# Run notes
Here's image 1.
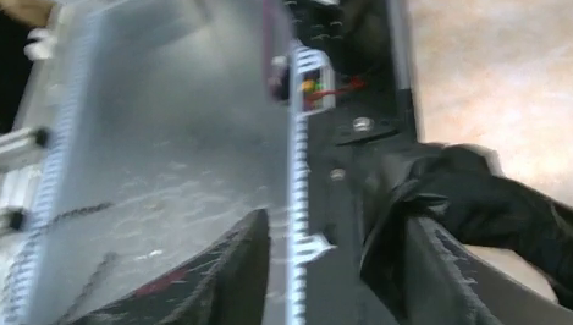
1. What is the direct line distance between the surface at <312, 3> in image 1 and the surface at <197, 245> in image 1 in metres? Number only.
0.340
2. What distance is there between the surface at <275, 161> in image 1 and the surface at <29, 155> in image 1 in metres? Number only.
0.424
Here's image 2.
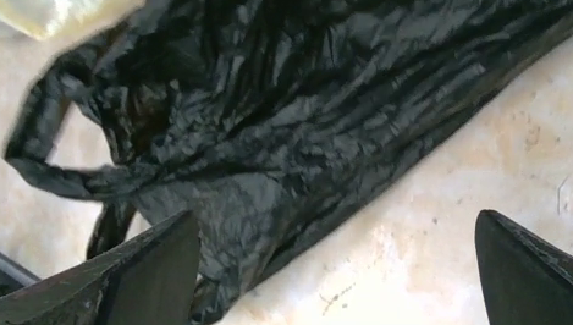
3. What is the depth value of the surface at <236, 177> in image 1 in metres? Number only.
0.561
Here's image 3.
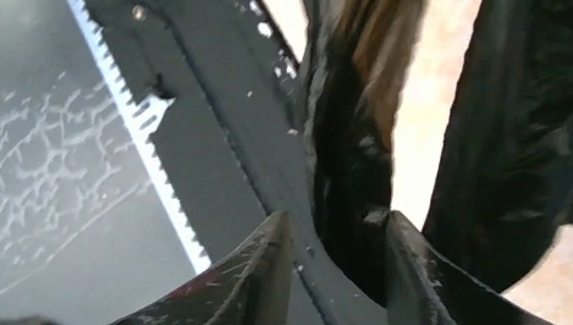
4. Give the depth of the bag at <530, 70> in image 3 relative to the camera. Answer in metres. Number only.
0.110
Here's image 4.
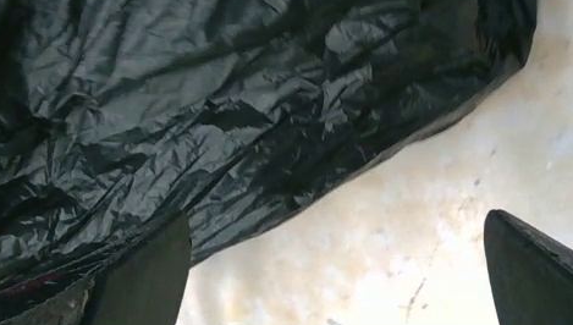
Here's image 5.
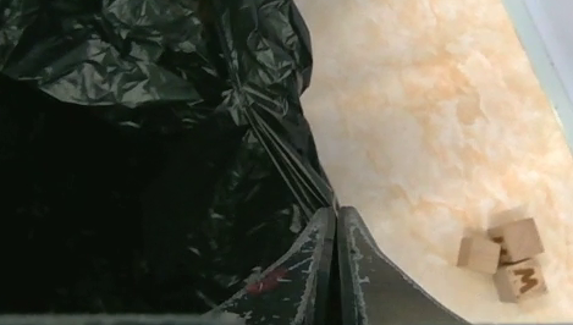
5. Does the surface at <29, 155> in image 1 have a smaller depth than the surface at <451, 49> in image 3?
No
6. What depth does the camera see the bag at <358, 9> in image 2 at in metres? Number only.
0.260
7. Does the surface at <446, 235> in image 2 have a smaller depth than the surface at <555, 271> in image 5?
Yes
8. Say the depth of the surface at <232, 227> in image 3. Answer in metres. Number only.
0.344
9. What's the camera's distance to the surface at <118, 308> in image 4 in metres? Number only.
0.104
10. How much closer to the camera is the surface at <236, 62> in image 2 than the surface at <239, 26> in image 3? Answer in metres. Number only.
0.061
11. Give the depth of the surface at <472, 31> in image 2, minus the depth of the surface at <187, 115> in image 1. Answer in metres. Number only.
-0.405
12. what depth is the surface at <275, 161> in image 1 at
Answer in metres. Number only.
0.544
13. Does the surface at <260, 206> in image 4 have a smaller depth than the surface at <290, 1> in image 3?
Yes
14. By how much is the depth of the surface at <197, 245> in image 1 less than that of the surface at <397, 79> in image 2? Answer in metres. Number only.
0.136
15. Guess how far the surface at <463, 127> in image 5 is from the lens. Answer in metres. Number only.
0.463
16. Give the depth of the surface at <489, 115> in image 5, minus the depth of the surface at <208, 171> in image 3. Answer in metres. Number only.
0.113
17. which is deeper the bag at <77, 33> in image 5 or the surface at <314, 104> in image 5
surface at <314, 104> in image 5
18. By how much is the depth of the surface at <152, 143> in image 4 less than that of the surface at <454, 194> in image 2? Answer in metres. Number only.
0.066
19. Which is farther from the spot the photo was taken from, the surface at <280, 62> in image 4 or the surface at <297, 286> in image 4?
surface at <297, 286> in image 4
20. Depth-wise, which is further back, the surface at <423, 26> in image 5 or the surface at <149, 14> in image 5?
surface at <423, 26> in image 5
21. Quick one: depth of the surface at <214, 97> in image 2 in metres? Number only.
0.307
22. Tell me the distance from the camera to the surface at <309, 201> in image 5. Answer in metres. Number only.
0.171
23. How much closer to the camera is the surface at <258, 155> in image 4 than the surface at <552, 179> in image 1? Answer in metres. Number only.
0.194
